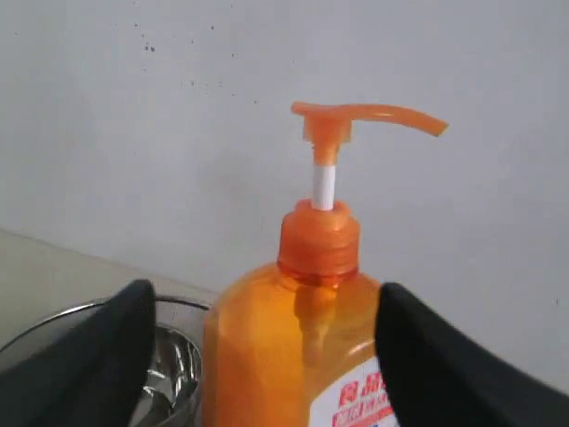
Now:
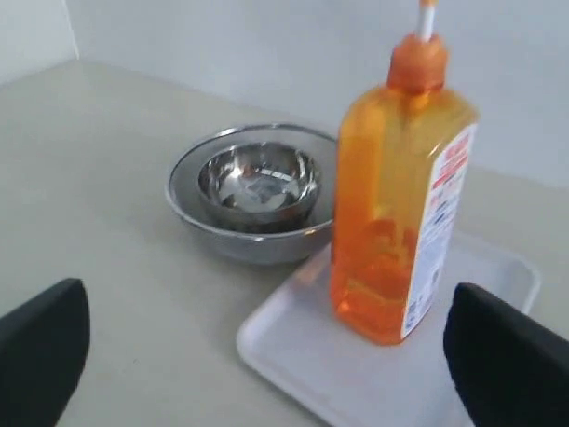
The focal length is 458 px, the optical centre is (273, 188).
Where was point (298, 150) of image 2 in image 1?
[175, 333]
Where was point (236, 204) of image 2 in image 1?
hidden
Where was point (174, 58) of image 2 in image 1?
[46, 209]
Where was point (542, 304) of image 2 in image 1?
out of view
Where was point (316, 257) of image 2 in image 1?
out of view
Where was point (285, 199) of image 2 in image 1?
[152, 405]
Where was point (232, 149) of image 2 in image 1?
hidden
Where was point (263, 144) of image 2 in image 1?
hidden
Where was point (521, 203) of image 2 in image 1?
hidden
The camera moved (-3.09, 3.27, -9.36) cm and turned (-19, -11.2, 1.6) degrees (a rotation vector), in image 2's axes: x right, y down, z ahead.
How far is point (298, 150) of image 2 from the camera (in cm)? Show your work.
Match in image 1: (175, 333)
Lens distortion: small
Corrected for the turn = (175, 333) rotated by (19, 11.2, -1.6) degrees = (271, 176)
Disparity in x = 271 − 298 = -27 px
Pixels from centre = 271 − 273 = -2 px
Depth = (focal length × move right − pixels from centre × move ahead) / disparity = (458 × (-3.09) − (-2) × (-9.36)) / (-27) = (-1415.22 − 18.72) / (-27) = -1433.94 / (-27) = 53.1 cm
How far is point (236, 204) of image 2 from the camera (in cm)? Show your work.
Match in image 1: hidden, so can't triangulate
Depth ≈ 51.7 cm
